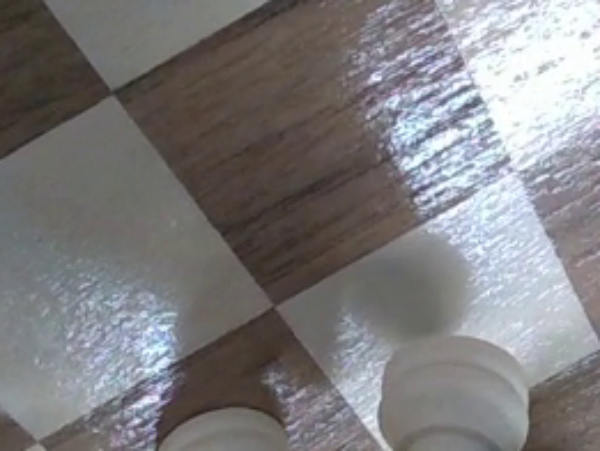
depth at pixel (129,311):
4 in
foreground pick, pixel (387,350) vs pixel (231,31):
pixel (231,31)
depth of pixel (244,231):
4 in
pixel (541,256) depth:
4 in
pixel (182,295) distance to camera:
4 in
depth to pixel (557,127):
4 in
